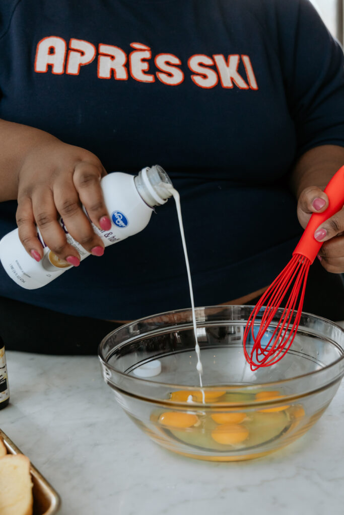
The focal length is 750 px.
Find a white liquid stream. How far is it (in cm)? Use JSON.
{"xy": [190, 285], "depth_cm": 71.4}
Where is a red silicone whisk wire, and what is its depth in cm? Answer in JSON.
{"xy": [286, 319], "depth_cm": 78.2}
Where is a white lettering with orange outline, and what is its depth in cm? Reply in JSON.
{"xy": [141, 66], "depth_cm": 92.7}
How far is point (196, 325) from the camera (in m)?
0.820
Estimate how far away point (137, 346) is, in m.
0.791
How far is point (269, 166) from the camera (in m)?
0.989
